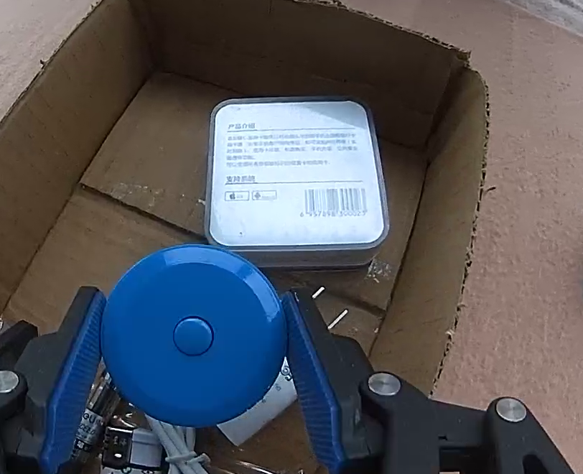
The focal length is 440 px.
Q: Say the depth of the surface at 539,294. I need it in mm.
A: 190 mm
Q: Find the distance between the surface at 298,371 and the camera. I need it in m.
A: 0.104 m
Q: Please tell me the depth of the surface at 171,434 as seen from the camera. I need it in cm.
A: 14.2 cm
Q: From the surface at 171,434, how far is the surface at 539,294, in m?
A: 0.172 m
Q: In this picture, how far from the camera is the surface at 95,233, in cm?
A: 18.9 cm
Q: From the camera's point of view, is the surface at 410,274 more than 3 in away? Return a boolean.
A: True
